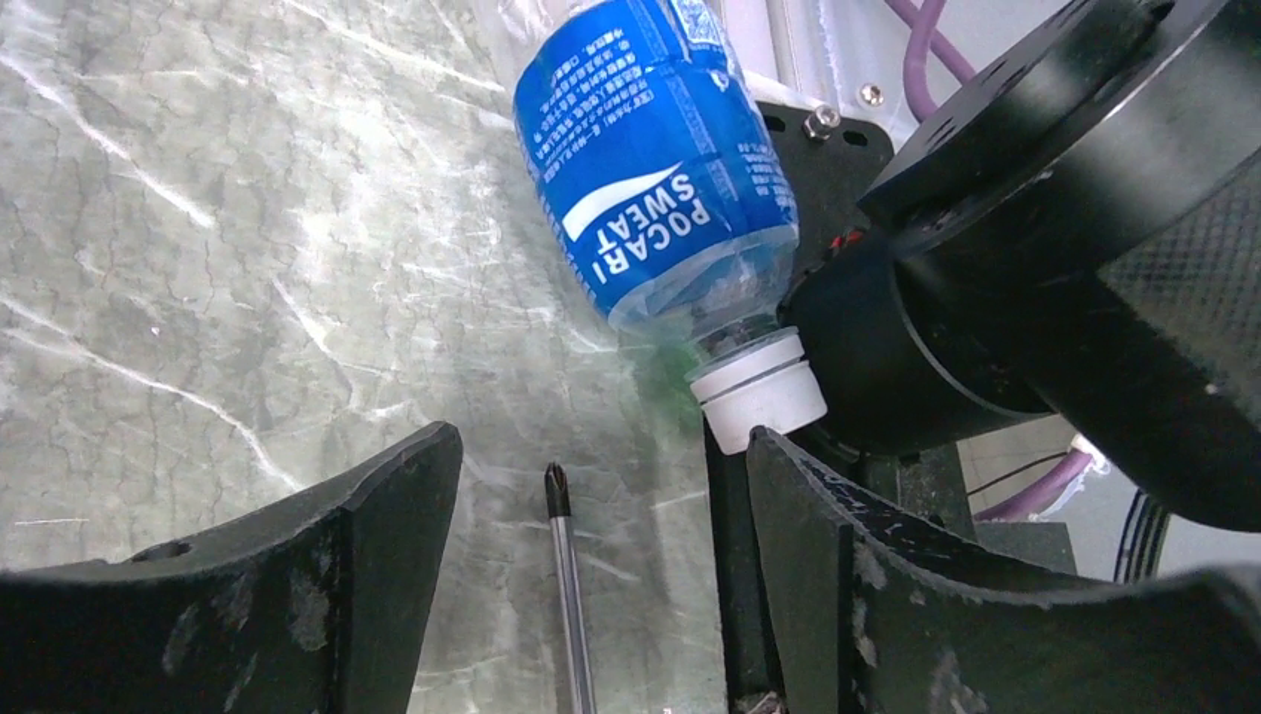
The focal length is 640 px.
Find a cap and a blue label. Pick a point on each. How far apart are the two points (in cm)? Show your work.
Cap: at (754, 390), depth: about 15.7 cm
Blue label: at (646, 140), depth: about 15.3 cm
Offset across the image: about 6.5 cm
Depth offset = 15.7 - 15.3 = 0.4 cm
Straight-line distance = sqrt(offset across the image^2 + depth offset^2) = sqrt(6.5^2 + 0.4^2) = 6.5 cm
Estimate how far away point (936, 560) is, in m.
0.07
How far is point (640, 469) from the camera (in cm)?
18.4
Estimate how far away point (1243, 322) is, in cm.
8.0
